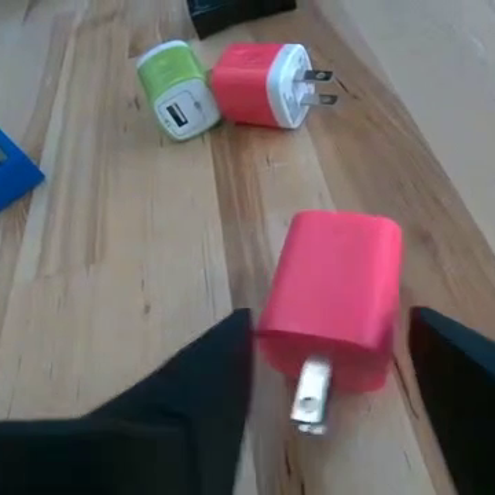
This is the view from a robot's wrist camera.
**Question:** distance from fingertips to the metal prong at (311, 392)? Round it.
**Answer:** 0.02 meters

